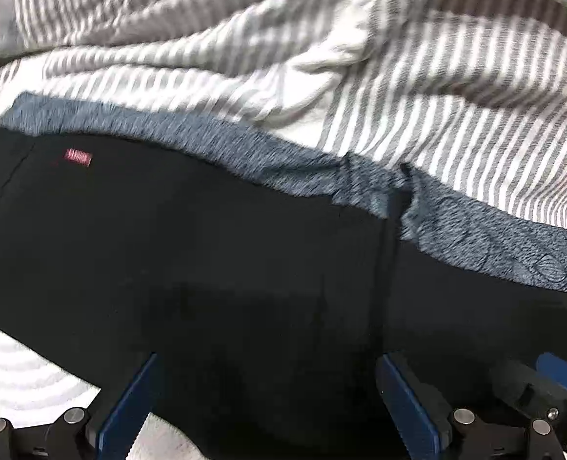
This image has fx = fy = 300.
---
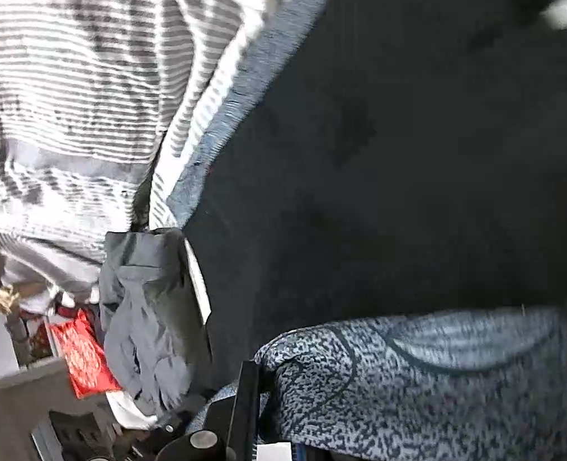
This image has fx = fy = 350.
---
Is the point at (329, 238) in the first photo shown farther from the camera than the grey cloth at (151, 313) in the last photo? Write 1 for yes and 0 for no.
0
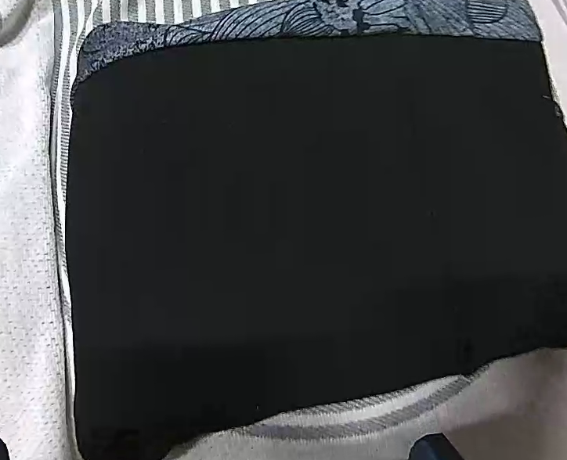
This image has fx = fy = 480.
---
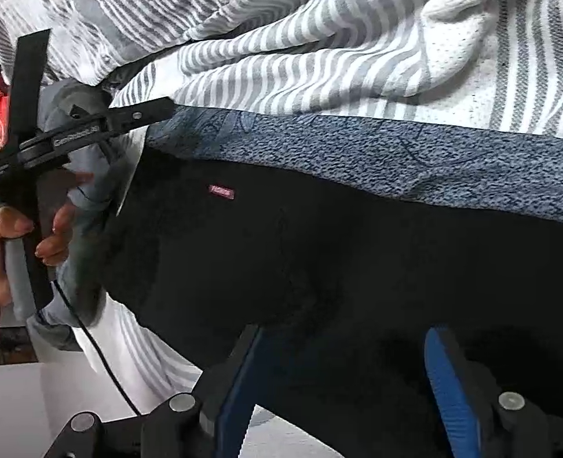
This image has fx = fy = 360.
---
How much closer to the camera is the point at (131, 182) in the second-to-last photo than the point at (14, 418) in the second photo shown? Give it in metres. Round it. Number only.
2.20
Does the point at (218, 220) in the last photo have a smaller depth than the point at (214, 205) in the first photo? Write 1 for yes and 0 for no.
0
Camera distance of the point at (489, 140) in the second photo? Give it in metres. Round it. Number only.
0.14
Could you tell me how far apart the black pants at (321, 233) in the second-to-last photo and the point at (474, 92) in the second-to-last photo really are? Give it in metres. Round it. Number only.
0.11
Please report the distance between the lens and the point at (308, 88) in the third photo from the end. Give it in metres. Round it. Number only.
0.25
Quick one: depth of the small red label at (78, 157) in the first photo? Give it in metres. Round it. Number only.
0.19
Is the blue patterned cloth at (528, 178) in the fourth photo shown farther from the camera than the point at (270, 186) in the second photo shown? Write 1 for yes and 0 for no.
0
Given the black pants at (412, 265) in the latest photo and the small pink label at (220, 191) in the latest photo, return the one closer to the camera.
black pants
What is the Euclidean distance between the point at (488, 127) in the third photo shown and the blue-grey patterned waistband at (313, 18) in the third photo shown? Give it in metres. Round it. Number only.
0.10
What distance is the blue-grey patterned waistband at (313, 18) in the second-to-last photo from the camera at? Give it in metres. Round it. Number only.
0.22
